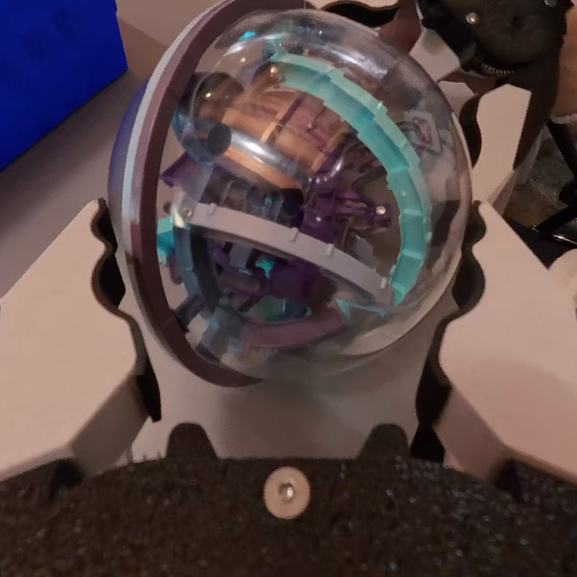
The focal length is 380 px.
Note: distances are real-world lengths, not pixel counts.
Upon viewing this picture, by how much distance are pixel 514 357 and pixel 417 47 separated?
0.613ft

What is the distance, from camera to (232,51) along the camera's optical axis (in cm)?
11.1

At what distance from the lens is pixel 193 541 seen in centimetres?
5.1

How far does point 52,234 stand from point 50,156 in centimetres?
6.2

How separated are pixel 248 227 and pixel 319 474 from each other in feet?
0.216

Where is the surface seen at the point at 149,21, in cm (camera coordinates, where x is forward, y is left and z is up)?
(30.1, 12.3, 23.8)

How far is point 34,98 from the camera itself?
231 millimetres

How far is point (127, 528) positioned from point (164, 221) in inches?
3.12

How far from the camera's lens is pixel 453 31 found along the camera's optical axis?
0.176 metres

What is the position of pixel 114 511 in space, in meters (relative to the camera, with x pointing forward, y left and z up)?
(0.053, 0.022, -0.027)

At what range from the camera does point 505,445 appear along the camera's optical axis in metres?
0.064

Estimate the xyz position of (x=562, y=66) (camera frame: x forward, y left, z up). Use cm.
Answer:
(22.9, -17.9, 14.8)

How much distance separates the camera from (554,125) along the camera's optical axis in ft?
3.510

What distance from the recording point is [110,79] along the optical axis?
0.905 feet

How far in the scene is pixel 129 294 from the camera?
0.782 ft

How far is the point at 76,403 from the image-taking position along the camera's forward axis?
0.225 feet

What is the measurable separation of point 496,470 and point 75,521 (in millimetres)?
60
